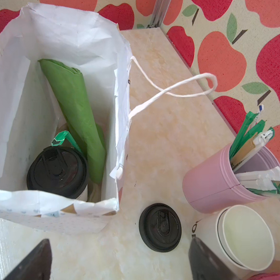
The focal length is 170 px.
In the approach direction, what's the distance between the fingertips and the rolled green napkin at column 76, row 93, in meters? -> 0.175 meters
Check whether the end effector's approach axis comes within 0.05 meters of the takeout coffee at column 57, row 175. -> no
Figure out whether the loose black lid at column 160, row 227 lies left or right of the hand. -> right
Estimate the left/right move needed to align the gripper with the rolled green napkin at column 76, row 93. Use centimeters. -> left 5.5 centimeters
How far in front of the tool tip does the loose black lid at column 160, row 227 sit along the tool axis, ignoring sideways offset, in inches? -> 7.4 inches
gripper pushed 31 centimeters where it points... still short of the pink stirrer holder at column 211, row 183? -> no
